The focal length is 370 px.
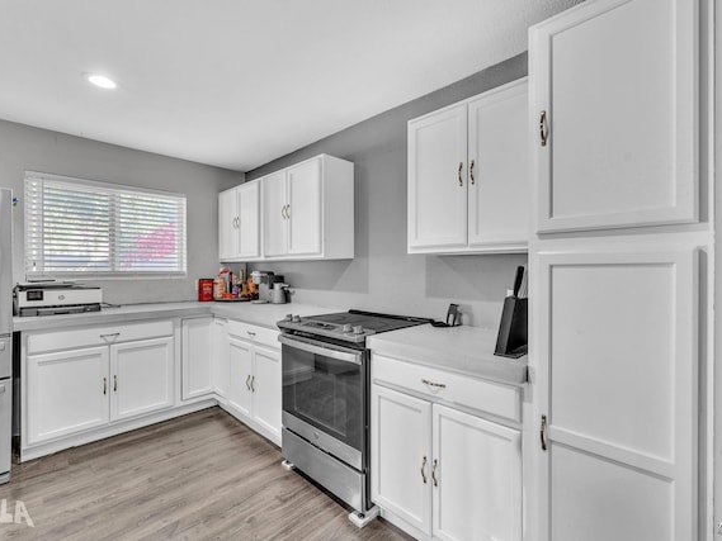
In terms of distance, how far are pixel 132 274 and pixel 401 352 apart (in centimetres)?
300

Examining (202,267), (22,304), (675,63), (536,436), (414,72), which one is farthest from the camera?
(202,267)

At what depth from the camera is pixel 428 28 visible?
5.76 ft

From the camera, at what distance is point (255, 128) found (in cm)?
300

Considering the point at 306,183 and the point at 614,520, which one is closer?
the point at 614,520

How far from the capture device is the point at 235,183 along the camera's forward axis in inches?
168

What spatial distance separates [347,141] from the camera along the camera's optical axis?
298 cm

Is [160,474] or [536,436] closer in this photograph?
[536,436]

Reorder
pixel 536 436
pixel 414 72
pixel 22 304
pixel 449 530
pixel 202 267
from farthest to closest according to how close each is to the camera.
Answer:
1. pixel 202 267
2. pixel 22 304
3. pixel 414 72
4. pixel 449 530
5. pixel 536 436

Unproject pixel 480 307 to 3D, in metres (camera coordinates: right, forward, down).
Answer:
(0.70, 2.16, 0.22)

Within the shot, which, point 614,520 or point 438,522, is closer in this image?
point 614,520

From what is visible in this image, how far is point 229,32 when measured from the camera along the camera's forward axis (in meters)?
1.81

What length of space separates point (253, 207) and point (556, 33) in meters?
2.80

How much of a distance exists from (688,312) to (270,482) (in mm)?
2267

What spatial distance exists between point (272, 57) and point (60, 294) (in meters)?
2.34

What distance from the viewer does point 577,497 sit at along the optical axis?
1.21 m

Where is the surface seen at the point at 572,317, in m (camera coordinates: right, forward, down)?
(0.71, 1.22, 0.16)

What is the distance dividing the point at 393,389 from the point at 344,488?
675 millimetres

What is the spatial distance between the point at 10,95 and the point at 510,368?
11.2ft

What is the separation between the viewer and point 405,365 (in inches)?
69.4

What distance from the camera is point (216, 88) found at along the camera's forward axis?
236 cm

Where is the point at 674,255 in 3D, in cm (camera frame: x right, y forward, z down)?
(88, 102, -4)

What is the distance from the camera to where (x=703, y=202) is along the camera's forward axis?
979 millimetres
